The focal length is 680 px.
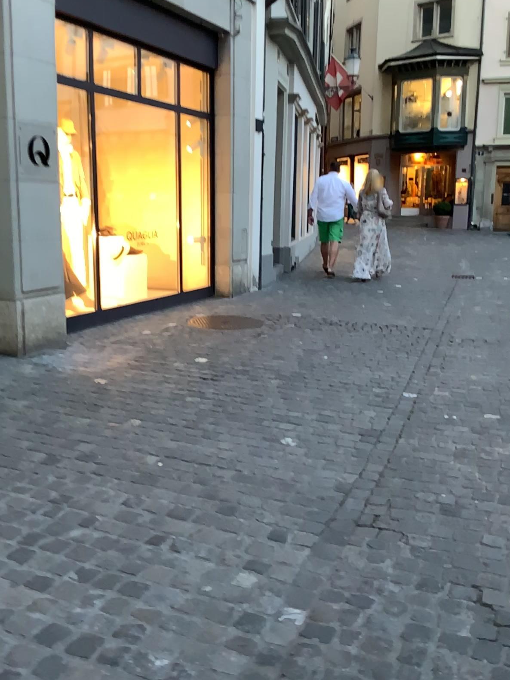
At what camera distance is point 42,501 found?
2.97 m

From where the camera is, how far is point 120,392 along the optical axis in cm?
449

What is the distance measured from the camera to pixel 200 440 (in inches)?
147

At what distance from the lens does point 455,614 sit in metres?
2.22

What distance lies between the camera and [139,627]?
85.5 inches

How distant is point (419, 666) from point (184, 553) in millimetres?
958

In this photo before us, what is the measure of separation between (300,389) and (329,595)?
241cm

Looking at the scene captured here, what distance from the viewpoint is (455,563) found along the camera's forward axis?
8.25 ft

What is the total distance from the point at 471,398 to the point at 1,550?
3028mm

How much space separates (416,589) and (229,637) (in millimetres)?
665

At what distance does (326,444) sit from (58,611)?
1.84 metres

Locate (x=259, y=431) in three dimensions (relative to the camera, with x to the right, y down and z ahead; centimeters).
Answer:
(2, 52, 391)

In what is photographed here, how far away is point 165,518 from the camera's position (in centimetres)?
286

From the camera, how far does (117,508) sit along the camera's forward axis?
9.63 ft

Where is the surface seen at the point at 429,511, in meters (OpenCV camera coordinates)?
(0.74, 0.73, 2.93)

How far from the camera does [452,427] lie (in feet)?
12.9

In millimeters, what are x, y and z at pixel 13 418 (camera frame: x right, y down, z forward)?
(-1375, 445, 3959)
